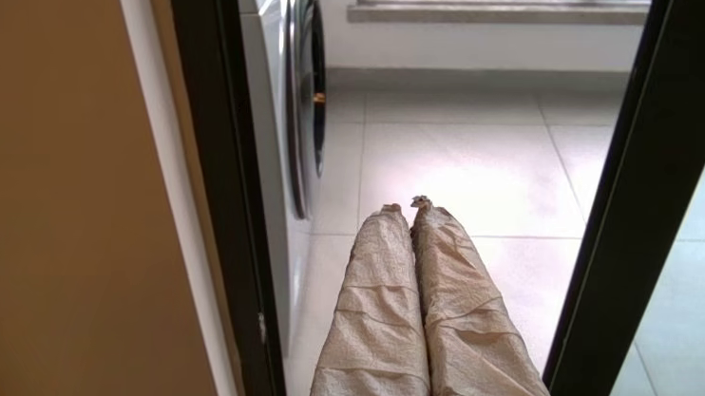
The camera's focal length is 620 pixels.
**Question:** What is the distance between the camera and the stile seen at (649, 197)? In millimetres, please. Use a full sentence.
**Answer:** The distance between the lens and the stile seen at (649, 197) is 600 mm.

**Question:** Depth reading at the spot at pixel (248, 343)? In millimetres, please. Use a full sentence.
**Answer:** The camera sees the spot at pixel (248, 343) at a depth of 773 mm.

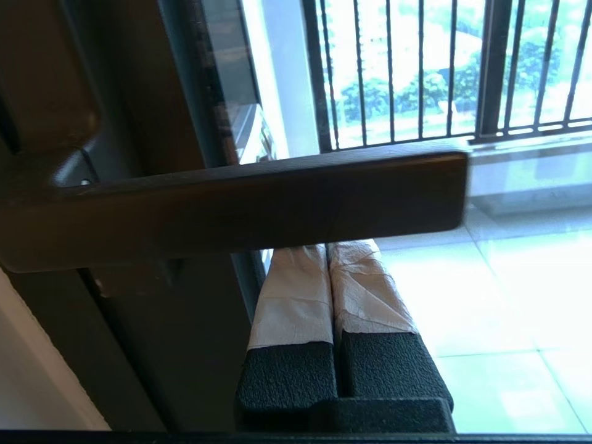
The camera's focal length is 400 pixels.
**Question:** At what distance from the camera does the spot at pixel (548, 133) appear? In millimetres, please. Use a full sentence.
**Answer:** In camera coordinates, the spot at pixel (548, 133) has a depth of 1938 mm.

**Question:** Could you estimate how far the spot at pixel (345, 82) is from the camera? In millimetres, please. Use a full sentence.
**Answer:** The camera sees the spot at pixel (345, 82) at a depth of 1893 mm.

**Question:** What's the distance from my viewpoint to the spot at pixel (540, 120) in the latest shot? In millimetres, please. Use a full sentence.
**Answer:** The image puts the spot at pixel (540, 120) in the latest shot at a depth of 1923 mm.

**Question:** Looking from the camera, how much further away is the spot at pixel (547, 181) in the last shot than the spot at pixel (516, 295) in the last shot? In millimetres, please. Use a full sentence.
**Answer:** The difference in camera distance, the spot at pixel (547, 181) in the last shot minus the spot at pixel (516, 295) in the last shot, is 441 mm.

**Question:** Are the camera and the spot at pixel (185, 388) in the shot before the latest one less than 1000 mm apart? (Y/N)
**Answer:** Y

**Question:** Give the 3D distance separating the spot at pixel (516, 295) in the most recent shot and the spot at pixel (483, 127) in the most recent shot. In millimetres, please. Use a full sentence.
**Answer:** Going straight from the spot at pixel (516, 295) in the most recent shot to the spot at pixel (483, 127) in the most recent shot covers 882 mm.

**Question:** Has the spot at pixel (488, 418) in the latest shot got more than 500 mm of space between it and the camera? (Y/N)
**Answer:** Y

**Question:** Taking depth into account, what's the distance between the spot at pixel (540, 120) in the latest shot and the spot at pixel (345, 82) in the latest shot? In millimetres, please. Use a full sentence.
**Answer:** The real-world distance between the spot at pixel (540, 120) in the latest shot and the spot at pixel (345, 82) in the latest shot is approximately 949 mm.

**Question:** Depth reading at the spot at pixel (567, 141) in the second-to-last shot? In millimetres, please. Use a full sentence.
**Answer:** The spot at pixel (567, 141) in the second-to-last shot has a depth from the camera of 1944 mm.

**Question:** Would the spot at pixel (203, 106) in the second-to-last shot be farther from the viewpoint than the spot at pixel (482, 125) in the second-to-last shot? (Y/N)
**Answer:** N

